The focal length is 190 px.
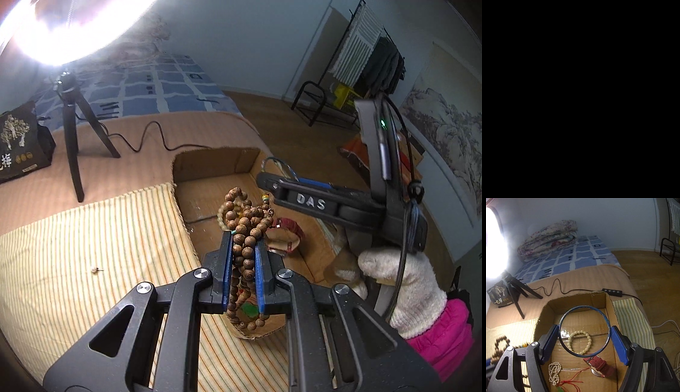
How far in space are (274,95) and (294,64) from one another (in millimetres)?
427

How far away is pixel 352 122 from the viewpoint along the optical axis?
97.52 inches

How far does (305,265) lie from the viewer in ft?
0.89

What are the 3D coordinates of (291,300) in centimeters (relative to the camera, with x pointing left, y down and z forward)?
(-2.0, 4.4, 6.3)

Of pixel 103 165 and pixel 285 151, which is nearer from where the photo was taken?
pixel 103 165

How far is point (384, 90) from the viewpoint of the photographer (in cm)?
143.4

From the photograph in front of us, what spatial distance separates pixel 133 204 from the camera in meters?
0.26

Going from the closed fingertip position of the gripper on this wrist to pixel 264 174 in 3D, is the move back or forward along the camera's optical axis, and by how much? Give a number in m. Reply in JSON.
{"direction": "forward", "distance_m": 0.073}

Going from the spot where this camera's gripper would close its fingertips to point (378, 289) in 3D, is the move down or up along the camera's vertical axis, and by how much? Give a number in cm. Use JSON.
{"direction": "down", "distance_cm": 5.1}

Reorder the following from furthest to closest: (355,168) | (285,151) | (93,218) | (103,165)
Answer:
(355,168) → (285,151) → (103,165) → (93,218)

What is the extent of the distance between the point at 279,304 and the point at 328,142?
1746mm

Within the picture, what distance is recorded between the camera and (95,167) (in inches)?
10.74

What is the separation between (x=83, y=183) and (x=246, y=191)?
1.008 ft

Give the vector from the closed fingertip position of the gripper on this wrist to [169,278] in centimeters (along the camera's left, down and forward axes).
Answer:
(9.2, 7.8, 7.5)

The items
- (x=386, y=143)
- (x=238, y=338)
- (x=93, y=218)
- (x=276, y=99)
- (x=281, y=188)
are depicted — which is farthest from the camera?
(x=276, y=99)

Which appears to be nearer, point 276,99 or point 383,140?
point 383,140

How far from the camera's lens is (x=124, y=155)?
0.31 metres

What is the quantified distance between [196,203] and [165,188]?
0.06 metres

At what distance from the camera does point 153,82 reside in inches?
23.99

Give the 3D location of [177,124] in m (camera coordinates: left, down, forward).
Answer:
(0.159, -0.165, 0.427)

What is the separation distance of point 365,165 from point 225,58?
4.900 ft

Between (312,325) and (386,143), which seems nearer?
(312,325)

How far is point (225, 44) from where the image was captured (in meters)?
1.19

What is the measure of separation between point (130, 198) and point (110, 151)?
0.14m

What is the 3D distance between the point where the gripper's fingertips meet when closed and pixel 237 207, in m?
0.02

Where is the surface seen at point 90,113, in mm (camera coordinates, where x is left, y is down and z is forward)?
(242, -123, 206)

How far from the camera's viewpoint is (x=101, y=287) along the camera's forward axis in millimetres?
161
